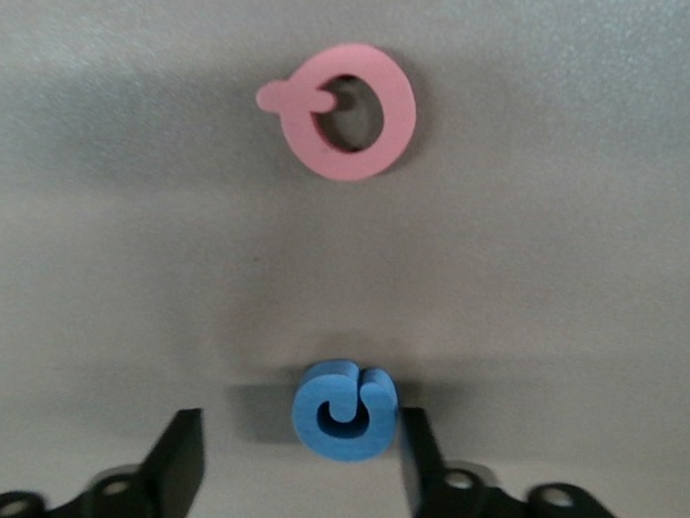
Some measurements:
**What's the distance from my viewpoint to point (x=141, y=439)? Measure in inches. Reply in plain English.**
From the lens, point (x=141, y=439) is about 6.9 inches away.

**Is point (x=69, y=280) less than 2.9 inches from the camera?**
No

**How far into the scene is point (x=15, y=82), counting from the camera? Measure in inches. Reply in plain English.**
Measured from the camera, point (x=15, y=82) is 5.5 inches away.

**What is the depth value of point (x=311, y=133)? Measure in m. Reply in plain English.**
The distance from the camera to point (x=311, y=133) is 0.126 meters.

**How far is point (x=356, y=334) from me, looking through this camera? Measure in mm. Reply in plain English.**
Relative to the camera, point (x=356, y=334) sits at a depth of 151 millimeters.

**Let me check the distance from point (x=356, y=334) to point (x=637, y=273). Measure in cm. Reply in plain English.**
Straight-line distance, point (x=356, y=334) to point (x=637, y=273): 7.7 centimeters.

